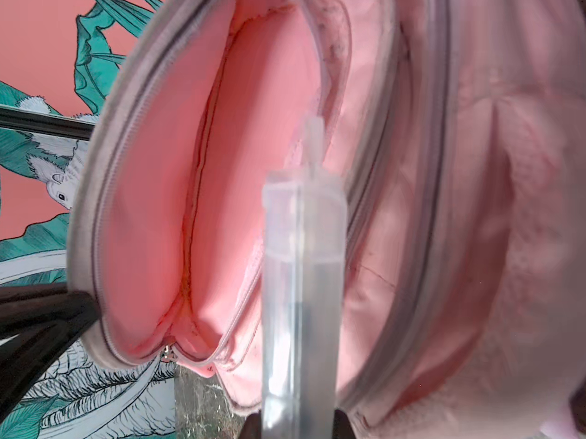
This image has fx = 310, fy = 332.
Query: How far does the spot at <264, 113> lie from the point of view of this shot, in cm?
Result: That's 16.7 cm.
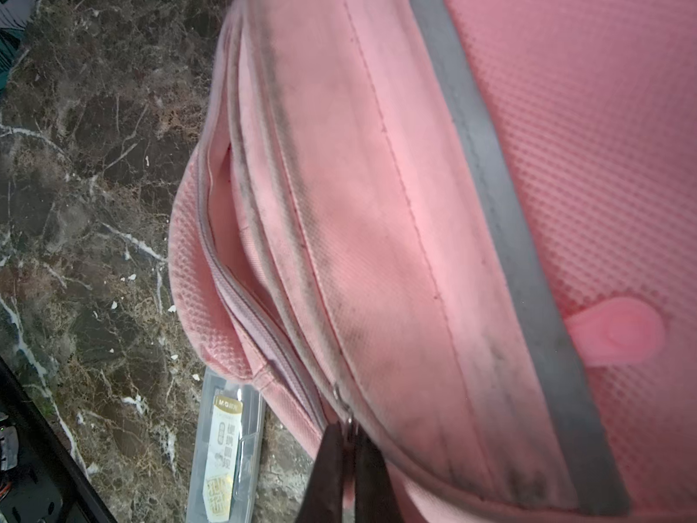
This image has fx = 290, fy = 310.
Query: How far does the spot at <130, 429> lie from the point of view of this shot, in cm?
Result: That's 23.7 cm.
